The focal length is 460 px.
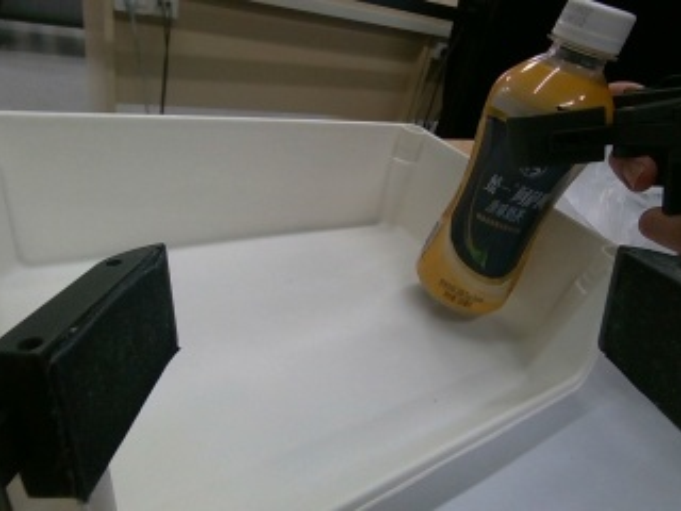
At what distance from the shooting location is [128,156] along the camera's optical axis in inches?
9.95

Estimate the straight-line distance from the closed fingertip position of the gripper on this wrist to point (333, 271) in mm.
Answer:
198

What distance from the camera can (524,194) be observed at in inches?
9.18

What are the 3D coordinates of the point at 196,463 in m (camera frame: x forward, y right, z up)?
(0.186, -0.058, -0.084)

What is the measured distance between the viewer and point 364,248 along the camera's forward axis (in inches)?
13.49

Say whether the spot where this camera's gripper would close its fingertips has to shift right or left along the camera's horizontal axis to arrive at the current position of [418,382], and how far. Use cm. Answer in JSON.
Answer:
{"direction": "right", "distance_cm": 3.2}

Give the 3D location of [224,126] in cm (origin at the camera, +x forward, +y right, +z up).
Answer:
(27.5, -6.9, 7.7)

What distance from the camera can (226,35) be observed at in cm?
144.3

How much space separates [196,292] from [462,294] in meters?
0.15

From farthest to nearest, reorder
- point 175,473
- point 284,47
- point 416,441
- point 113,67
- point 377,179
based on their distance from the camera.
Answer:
point 284,47 > point 113,67 > point 377,179 > point 416,441 > point 175,473

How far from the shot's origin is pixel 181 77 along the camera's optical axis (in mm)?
1445

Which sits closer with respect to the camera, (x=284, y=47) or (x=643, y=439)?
(x=643, y=439)

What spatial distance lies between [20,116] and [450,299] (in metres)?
0.24

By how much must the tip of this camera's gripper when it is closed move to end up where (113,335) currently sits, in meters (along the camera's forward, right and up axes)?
(-0.041, -0.045, -0.005)

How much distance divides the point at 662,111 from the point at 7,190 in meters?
0.30

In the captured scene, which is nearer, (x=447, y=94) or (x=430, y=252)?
(x=430, y=252)

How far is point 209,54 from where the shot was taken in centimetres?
144.9

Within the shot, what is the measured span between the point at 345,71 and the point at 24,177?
163.2 cm

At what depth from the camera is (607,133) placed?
0.619 ft

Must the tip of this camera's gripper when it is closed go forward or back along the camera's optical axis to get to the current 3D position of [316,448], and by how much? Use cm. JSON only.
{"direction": "forward", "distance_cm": 8.8}

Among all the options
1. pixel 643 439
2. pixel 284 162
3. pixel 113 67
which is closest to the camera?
pixel 643 439

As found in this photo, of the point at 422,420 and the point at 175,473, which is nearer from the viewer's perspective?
the point at 175,473

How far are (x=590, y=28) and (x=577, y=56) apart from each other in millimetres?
12

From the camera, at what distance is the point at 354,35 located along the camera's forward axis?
1652 mm

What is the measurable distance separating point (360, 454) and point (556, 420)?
11.3cm

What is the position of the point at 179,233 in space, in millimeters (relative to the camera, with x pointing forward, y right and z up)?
(291, -101, 14)

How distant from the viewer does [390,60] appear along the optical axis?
1.79m
